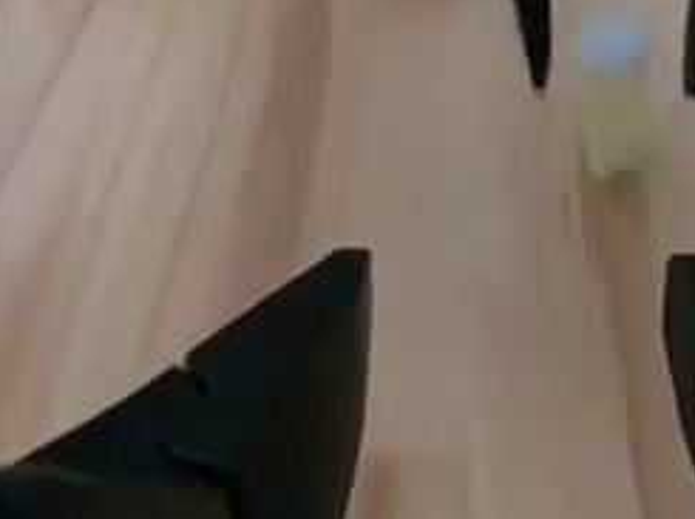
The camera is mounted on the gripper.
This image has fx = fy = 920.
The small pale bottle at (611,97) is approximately 25 mm in width.
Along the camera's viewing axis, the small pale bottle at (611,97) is 325 mm out.
